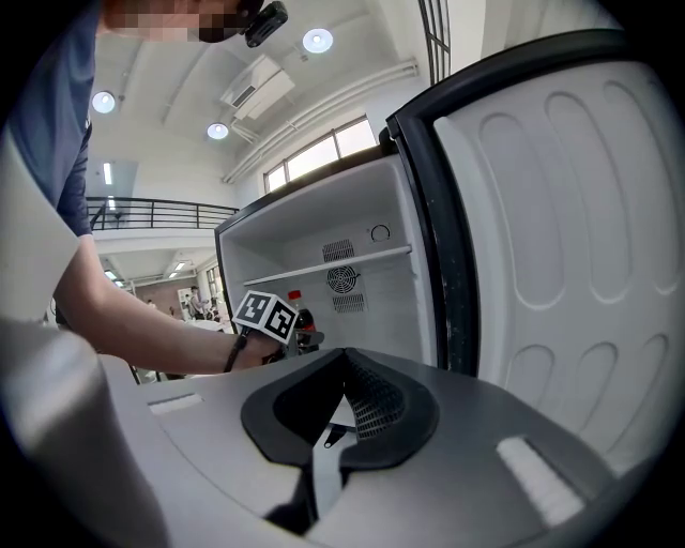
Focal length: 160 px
[request] Can you tell how far the surface at (458, 279) is from the camera (inches)?
[reply] Approximately 4.3 inches
[request] Roughly how far is the surface at (458, 279) from the surface at (257, 201) in the actual scene (inches)?
[reply] Approximately 12.0 inches
[request] camera to the surface at (223, 270) distance pls
Answer in inches.
[reply] Approximately 12.0 inches
[request] What's the range from the camera to the surface at (448, 206) (inches)?
[reply] Approximately 4.2 inches
[request] Tell me which of the surface at (257, 201) and the surface at (226, 216) sits nearer to the lens.
[reply] The surface at (257, 201)
